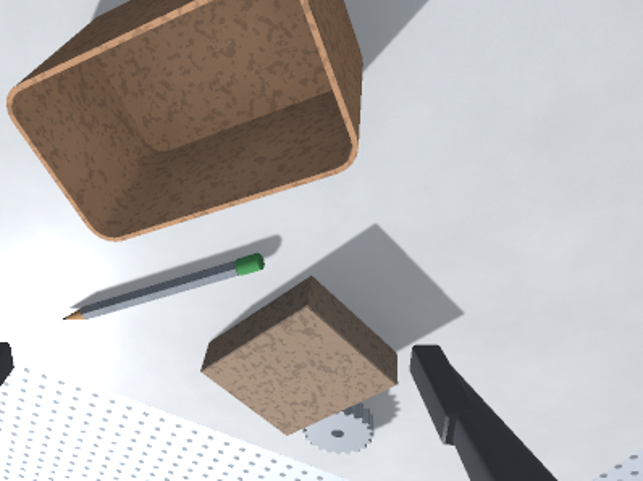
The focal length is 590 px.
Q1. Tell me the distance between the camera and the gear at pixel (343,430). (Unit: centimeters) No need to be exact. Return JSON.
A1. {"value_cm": 40}

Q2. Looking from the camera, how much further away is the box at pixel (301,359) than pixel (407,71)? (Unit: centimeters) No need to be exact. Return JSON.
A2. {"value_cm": 7}

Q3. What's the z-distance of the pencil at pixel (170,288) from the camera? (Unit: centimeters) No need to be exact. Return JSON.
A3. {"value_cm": 34}

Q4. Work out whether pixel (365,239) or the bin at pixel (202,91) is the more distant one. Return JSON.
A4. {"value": "pixel (365,239)"}

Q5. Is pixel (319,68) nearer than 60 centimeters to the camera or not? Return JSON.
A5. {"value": true}

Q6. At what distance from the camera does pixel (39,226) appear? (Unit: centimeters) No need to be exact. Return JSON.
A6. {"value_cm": 33}

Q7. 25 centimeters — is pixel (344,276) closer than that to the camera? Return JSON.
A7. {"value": false}

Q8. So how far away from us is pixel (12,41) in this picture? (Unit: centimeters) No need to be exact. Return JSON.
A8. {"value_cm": 27}

